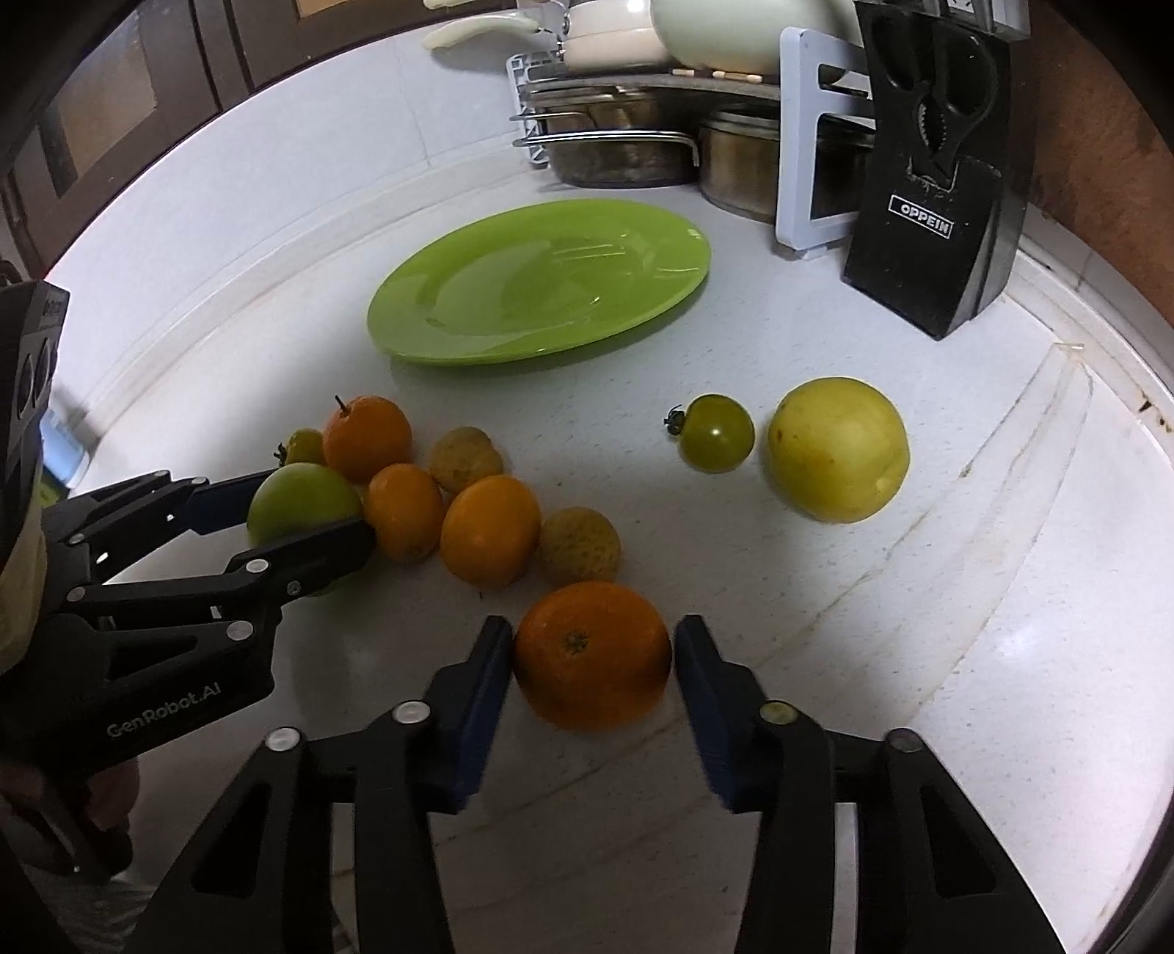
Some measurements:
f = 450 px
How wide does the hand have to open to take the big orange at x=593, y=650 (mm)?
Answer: 40
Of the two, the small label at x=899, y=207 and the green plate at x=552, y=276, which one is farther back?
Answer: green plate
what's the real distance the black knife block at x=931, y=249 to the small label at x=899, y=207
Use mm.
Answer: 32
